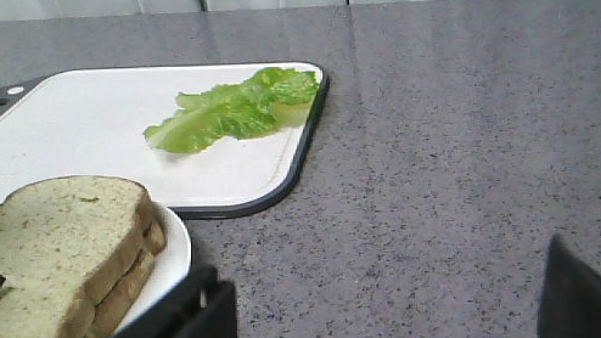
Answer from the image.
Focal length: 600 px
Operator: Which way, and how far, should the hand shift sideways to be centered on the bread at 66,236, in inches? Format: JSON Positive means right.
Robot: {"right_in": -7.2}
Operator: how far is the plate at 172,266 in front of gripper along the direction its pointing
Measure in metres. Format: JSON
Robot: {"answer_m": 0.218}
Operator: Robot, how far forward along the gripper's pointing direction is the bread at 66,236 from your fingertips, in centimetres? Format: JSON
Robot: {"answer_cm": 21.3}
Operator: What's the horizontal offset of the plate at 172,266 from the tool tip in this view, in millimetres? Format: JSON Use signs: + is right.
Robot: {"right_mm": -127}
